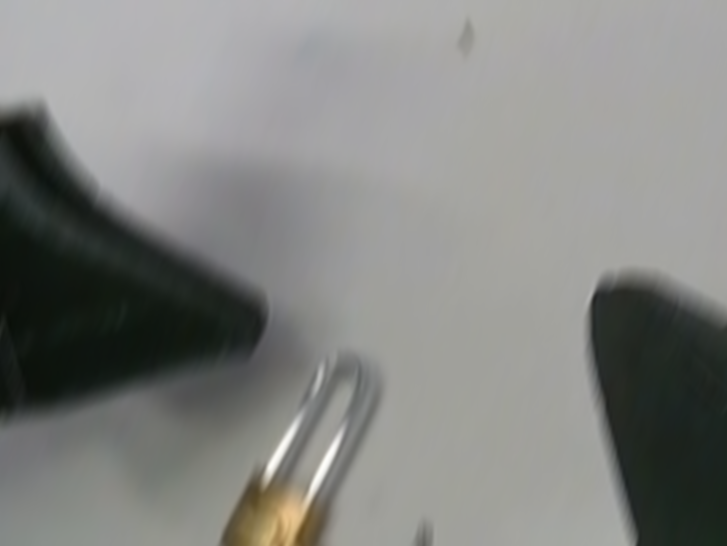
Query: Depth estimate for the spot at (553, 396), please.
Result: Around 0.321 meters.
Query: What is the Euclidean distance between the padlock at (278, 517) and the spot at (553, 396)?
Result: It comes to 0.095 meters.
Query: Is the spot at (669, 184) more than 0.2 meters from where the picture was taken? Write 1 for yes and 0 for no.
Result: 1
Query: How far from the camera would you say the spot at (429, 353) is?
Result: Looks like 0.352 meters.
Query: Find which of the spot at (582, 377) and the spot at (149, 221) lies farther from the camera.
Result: That would be the spot at (149, 221).
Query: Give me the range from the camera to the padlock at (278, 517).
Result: Depth: 0.342 meters.
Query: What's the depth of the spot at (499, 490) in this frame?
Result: I'd estimate 0.317 meters.
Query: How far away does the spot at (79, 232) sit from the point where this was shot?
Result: It's roughly 0.338 meters from the lens.
